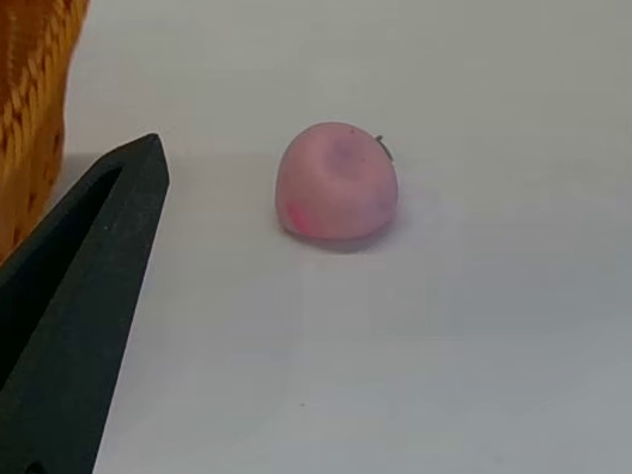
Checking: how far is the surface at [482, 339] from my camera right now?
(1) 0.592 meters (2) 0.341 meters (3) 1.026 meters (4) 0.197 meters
2
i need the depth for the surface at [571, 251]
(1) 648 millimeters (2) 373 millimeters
2
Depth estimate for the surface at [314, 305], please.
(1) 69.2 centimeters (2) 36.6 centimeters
2
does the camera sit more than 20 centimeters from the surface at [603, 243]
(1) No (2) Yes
2
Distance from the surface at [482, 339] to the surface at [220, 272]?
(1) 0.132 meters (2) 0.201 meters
1
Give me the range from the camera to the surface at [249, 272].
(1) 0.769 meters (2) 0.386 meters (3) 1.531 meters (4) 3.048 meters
2
